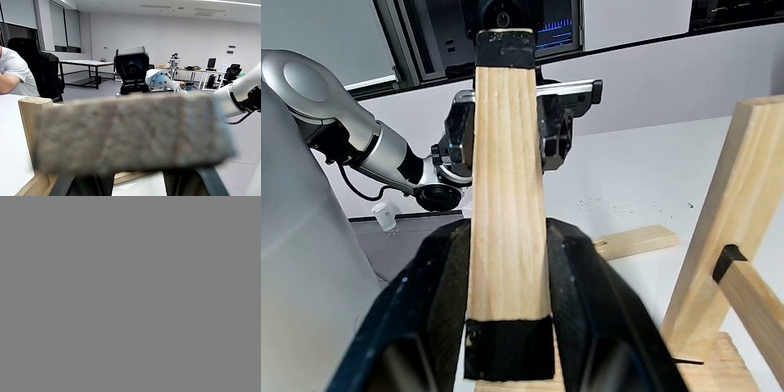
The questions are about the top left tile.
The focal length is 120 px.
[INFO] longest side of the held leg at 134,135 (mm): 86
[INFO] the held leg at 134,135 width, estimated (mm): 31
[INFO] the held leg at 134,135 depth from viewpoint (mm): 51
